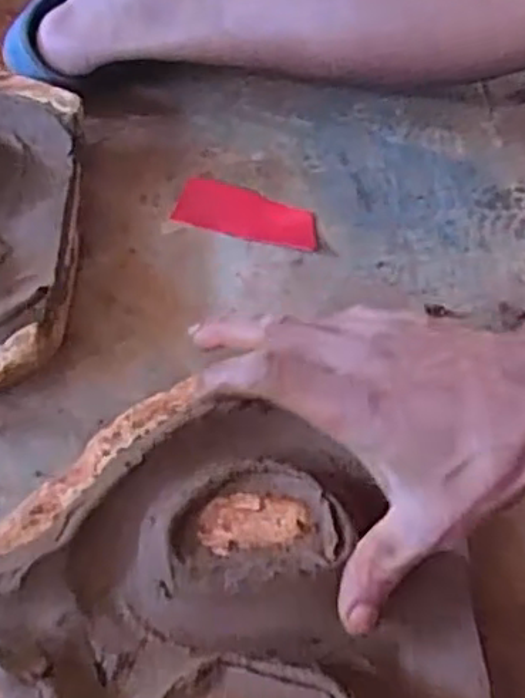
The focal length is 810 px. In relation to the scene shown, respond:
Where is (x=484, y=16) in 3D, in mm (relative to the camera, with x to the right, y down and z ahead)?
(149, -223, 534)

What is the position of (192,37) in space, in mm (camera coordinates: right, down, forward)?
(-51, -234, 582)

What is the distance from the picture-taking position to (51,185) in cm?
54.1

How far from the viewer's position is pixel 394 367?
37.6cm

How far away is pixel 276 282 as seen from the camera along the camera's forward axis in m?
0.568

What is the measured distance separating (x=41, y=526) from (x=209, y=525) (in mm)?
81

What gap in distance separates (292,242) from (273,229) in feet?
0.061

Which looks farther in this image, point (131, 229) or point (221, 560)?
point (131, 229)

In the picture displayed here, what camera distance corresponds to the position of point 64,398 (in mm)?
493

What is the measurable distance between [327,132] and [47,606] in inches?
17.26

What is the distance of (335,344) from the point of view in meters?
0.393

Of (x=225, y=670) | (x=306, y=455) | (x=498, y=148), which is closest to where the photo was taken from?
(x=225, y=670)

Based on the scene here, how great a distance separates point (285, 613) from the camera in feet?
1.311

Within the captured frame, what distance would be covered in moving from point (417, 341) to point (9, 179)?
305 millimetres

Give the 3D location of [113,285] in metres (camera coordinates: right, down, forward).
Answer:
(-0.103, -0.044, 0.553)

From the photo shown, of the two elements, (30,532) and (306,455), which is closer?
(30,532)

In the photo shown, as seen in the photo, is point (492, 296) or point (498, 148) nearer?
point (492, 296)

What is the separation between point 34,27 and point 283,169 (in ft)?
0.758

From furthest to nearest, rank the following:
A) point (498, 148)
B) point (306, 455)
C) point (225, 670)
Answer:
point (498, 148)
point (306, 455)
point (225, 670)

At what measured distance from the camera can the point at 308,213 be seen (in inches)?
23.92

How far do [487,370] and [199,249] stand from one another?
26.7 centimetres

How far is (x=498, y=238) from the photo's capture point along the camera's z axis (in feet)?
2.005

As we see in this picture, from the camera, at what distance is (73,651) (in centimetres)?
37.8
